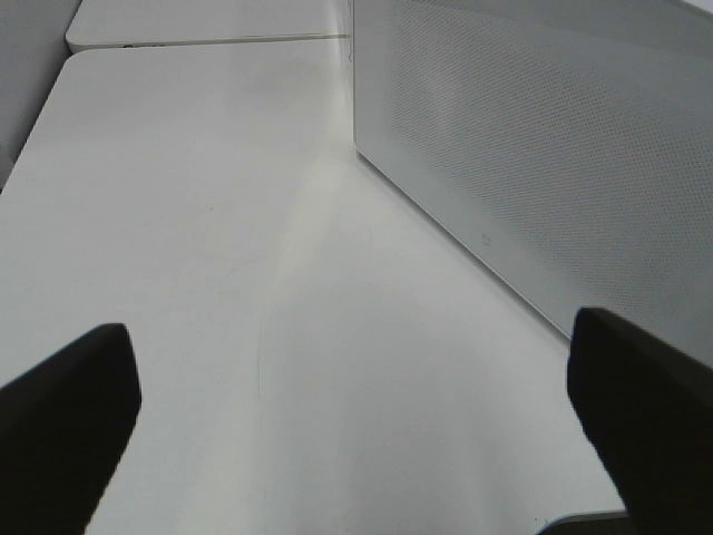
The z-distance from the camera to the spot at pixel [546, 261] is 38 cm.
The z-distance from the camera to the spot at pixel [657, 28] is 25 cm.
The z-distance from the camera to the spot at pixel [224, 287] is 45 cm.
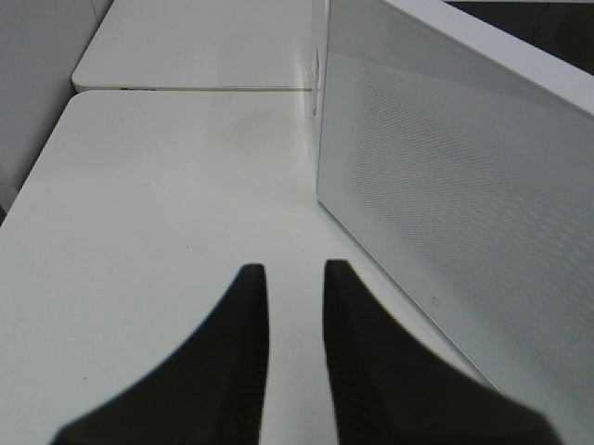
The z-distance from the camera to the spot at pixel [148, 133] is 61 cm.
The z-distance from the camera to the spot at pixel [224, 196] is 53 cm.
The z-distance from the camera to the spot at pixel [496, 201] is 30 cm.
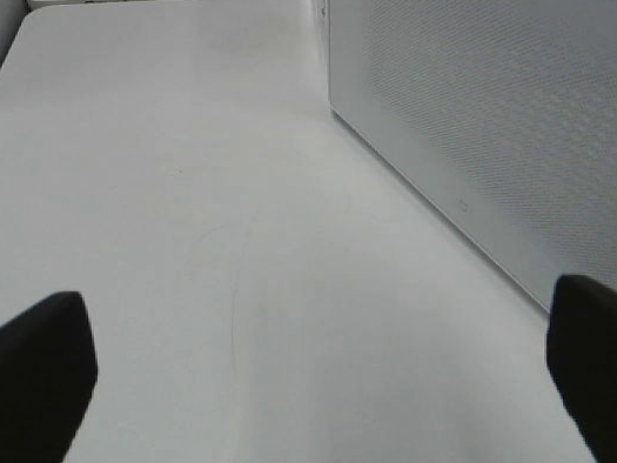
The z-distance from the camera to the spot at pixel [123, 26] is 66 cm.
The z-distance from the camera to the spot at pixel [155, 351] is 40 cm.
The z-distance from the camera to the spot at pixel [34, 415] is 10 cm.
